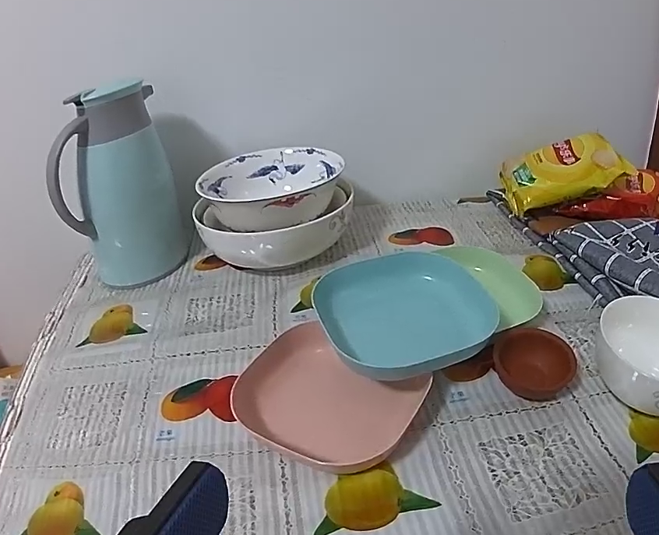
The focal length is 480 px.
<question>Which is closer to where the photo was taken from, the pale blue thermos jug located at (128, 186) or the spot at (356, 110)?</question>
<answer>pale blue thermos jug located at (128, 186)</answer>
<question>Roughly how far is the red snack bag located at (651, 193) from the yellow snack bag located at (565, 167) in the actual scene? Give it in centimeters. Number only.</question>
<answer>13.5</answer>
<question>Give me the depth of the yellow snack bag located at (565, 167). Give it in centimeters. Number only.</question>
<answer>58.1</answer>
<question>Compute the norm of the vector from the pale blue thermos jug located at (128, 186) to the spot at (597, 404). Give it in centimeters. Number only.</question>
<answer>52.7</answer>
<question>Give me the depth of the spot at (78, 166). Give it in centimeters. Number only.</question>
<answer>49.9</answer>
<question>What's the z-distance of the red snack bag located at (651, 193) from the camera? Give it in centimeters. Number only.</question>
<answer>55.8</answer>
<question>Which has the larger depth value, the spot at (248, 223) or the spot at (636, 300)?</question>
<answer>spot at (248, 223)</answer>
